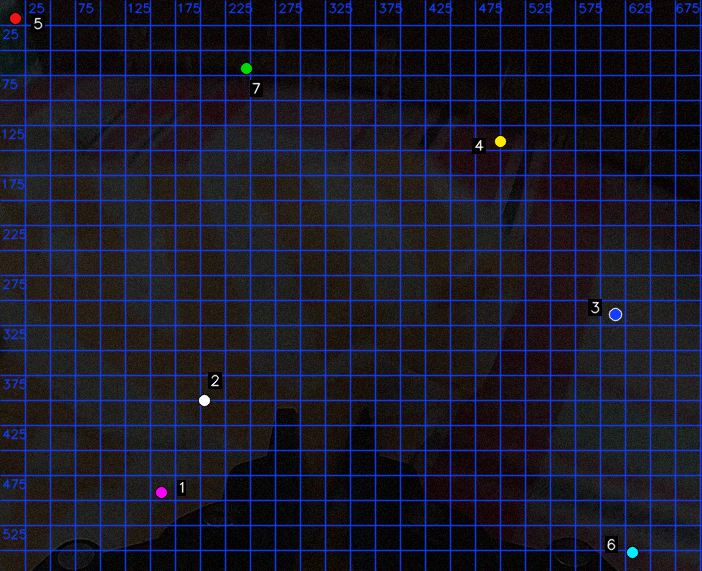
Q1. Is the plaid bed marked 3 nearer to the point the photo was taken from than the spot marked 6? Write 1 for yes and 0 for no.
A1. 0

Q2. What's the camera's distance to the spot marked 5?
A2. The depth is 338 mm.

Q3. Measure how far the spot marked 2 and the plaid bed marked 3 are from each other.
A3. About 156 mm, straight-line.

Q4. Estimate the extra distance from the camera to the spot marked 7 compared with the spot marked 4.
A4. By about 52 mm.

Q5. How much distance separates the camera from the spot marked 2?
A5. 155 mm.

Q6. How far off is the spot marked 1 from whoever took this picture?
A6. 134 mm from the camera.

